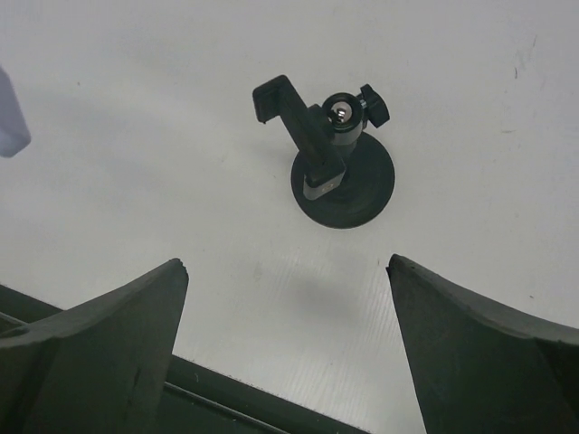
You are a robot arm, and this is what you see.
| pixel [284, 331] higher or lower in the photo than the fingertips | Lower |
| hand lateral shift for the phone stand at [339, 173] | Right by 3.0 cm |
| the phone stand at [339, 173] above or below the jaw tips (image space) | Above |
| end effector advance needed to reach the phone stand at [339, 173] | 7.0 cm |
